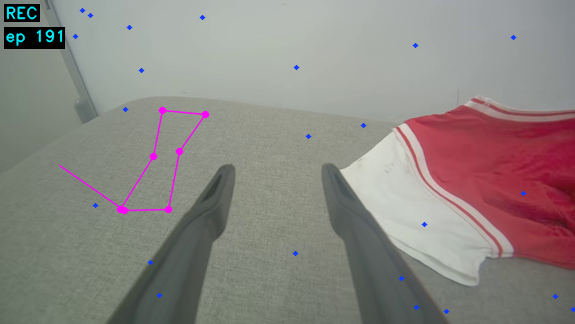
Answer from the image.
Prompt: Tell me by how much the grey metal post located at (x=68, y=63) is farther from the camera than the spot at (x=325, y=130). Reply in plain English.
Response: Around 0.25 m, I think.

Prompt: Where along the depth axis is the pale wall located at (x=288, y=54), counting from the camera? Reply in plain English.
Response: Somewhere near 0.52 m.

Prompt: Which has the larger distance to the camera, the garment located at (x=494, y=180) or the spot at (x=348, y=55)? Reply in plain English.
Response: The spot at (x=348, y=55), by depth.

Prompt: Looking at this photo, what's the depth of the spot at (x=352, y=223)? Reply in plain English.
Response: About 0.07 m from the camera.

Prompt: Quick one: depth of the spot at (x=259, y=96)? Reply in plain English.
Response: 0.59 m from the camera.

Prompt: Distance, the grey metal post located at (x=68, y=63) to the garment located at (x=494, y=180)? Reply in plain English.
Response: Around 0.97 m.

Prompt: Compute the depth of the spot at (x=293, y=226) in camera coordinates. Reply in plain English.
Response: The spot at (x=293, y=226) sits about 0.20 m away.

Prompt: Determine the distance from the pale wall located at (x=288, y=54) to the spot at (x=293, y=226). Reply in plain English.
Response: They're about 0.44 m apart.

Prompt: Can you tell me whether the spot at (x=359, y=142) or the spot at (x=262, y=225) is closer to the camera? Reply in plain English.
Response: The nearer one is the spot at (x=262, y=225).

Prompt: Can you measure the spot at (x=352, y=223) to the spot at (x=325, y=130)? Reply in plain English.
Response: Around 0.28 m.

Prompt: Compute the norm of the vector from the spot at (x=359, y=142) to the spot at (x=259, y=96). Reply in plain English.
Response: Approximately 0.36 m.

